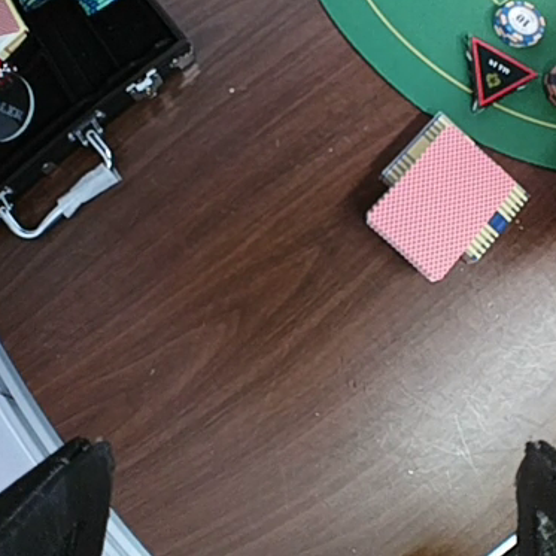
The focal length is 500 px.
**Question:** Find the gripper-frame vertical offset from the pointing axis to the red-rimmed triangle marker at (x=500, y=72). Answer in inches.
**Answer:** For the arm to point straight at the red-rimmed triangle marker at (x=500, y=72), its up/down shift in the end effector's frame is 1.6 inches up.

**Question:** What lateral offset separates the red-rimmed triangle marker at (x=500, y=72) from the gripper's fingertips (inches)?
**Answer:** For the red-rimmed triangle marker at (x=500, y=72): 5.9 inches to the right.

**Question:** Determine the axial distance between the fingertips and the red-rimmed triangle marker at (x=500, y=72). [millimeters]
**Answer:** Still 317 millimeters.

